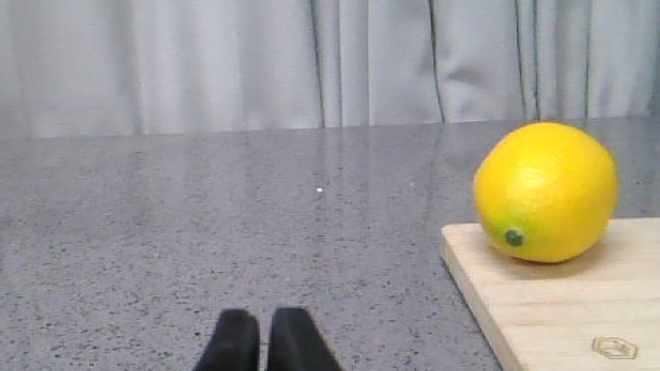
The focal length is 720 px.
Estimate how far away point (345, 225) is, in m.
0.49
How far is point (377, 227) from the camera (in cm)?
48.3
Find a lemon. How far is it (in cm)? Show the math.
Pixel: (545, 187)
Opposite edges: (513, 255), (576, 128)
Apparent span = sqrt((576 - 513)**2 + (255 - 128)**2) = 142 px
Actual span ~ 7.5 cm
Depth = focal length * actual span / apparent span = 720 * 7.5 / 142 = 38.0 cm
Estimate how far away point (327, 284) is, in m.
0.40
